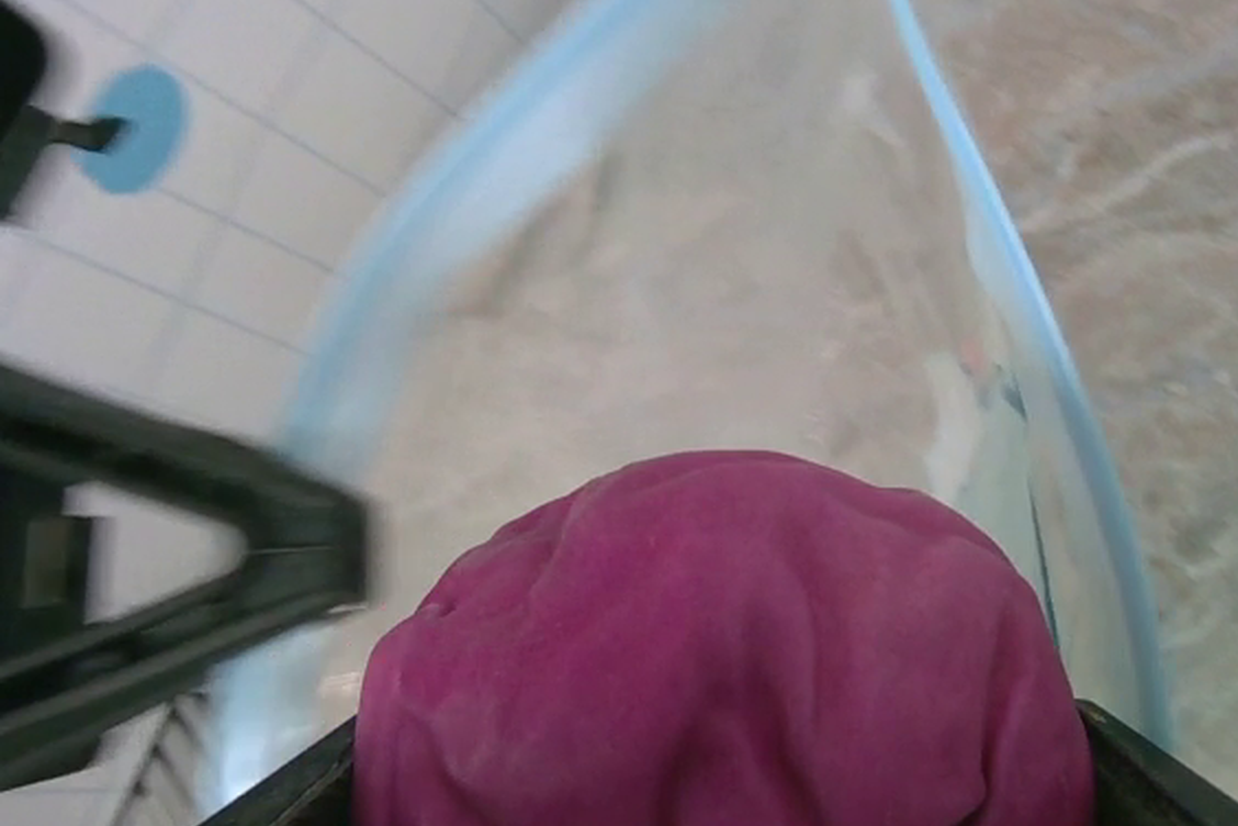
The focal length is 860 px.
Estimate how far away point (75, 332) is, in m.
0.538
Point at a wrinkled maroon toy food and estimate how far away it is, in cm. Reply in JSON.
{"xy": [725, 721], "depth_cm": 7.3}
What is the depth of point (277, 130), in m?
0.592
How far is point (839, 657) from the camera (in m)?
0.075
